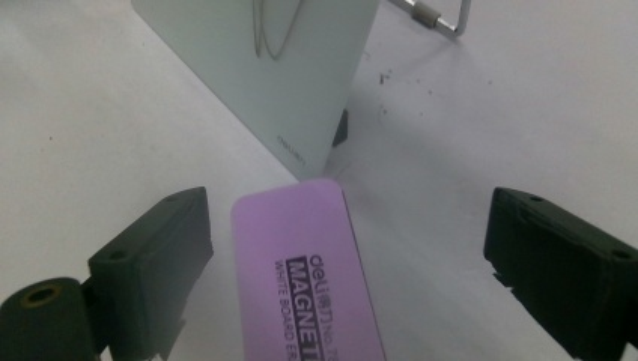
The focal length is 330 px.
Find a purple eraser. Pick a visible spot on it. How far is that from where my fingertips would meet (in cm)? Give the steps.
Where the fingertips would meet: pixel (344, 199), depth ≈ 11.2 cm
Purple eraser: pixel (309, 322), depth ≈ 12.1 cm
Forward = object depth - fingertip depth = 12.1 - 11.2 = 0.9 cm
Right of the fingertips ≈ -1.2 cm
Down from the fingertips ≈ 4.6 cm
Total distance = sqrt(forward^2 + right^2 + down^2) = sqrt(0.9^2 + (-1.2)^2 + 4.6^2) = 4.8 cm
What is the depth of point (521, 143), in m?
0.177
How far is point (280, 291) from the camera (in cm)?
12.6
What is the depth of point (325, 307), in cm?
12.2
